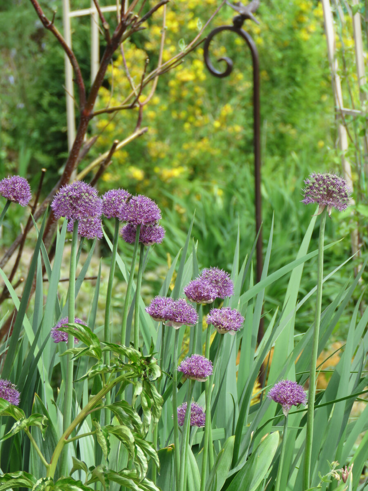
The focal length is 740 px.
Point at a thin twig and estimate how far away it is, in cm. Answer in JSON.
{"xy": [105, 163], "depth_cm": 193.2}
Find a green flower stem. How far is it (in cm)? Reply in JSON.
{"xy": [71, 338], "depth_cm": 113.7}
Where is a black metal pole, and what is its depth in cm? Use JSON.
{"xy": [257, 124], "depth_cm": 243.9}
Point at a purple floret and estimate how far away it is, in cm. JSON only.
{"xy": [77, 201], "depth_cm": 117.2}
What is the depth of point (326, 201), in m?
1.216
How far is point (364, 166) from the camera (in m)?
2.894
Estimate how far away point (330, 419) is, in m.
1.361
